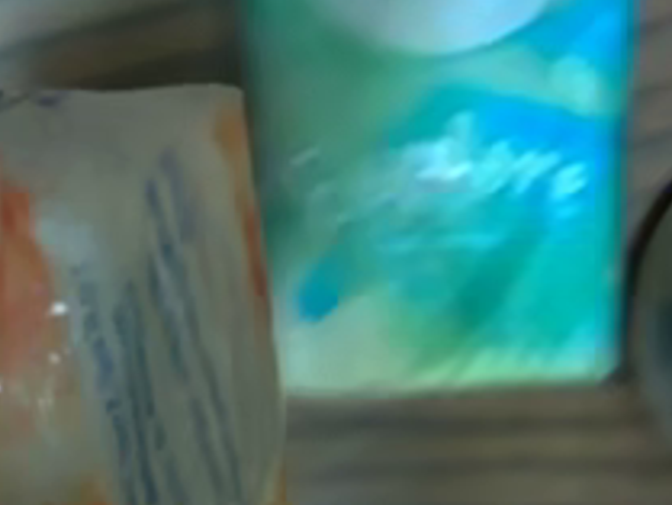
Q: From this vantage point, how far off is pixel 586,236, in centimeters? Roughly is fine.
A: 15cm.
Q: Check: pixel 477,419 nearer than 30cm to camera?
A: Yes.
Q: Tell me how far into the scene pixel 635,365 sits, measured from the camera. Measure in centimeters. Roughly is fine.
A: 19cm.
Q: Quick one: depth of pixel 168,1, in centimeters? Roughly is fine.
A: 17cm.
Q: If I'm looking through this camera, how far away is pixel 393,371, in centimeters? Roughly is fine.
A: 16cm.
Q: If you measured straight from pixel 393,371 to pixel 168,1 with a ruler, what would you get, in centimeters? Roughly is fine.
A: 7cm.
